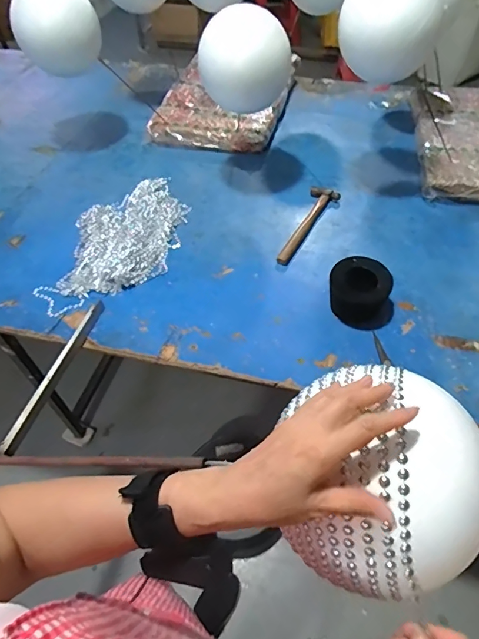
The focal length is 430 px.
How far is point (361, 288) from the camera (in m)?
0.808
